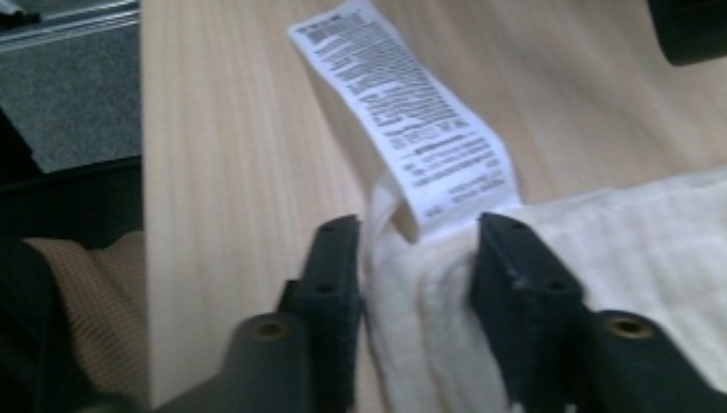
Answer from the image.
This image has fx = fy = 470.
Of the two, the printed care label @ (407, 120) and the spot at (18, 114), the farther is the spot at (18, 114).
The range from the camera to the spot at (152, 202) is 13 cm.
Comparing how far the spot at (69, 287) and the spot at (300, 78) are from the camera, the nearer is the spot at (300, 78).
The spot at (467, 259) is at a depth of 11 cm.
